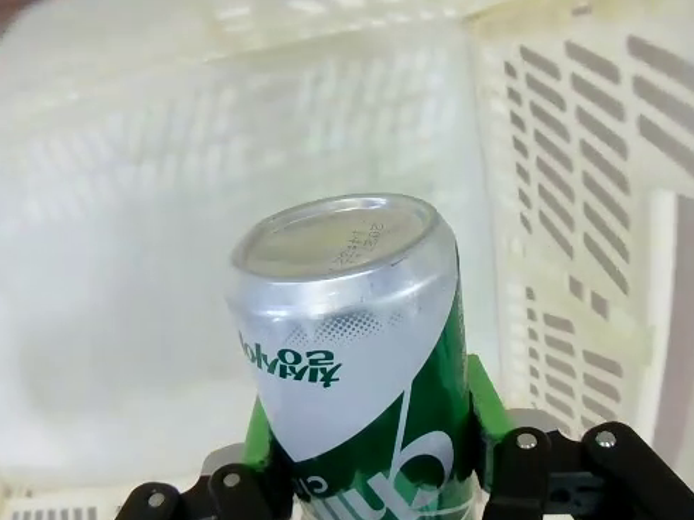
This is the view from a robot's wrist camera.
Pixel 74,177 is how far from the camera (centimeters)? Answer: Approximately 23.4 centimeters.
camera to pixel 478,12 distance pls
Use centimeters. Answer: Approximately 21.2 centimeters.
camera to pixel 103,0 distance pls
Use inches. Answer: I'd say 2.4 inches.
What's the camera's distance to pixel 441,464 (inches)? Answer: Close to 4.5 inches.
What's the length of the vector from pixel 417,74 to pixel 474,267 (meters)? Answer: Around 0.107 meters.
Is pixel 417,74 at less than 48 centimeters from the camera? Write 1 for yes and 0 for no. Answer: 1
